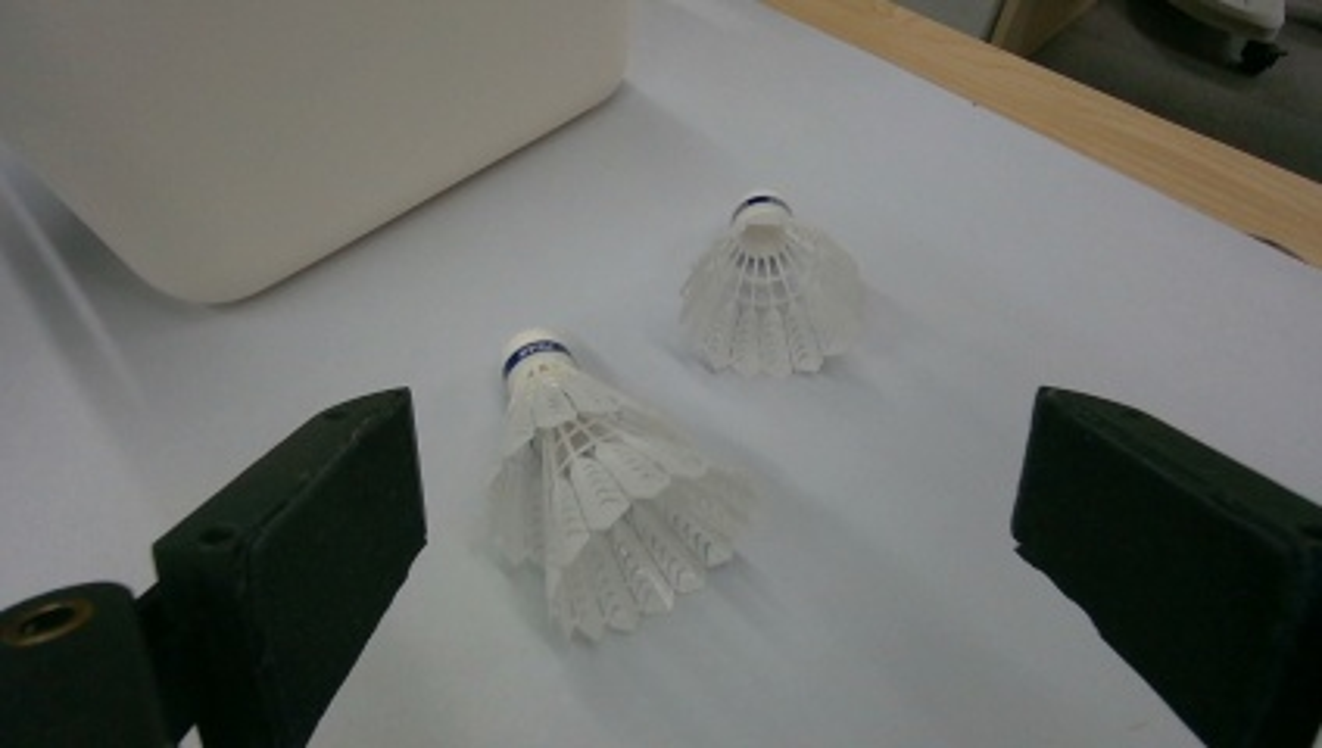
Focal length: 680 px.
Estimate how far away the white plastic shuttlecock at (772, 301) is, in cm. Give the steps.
Real size ~ 6.5 cm
Opposite edges: (716, 370), (825, 237)
Size in the image = sqrt((825 - 716)**2 + (370 - 237)**2) = 172 px
Depth = focal length * real size / size in the image = 680 * 6.5 / 172 = 25.7 cm
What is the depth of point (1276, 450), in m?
0.232
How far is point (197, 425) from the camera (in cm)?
24.2
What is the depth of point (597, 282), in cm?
28.0
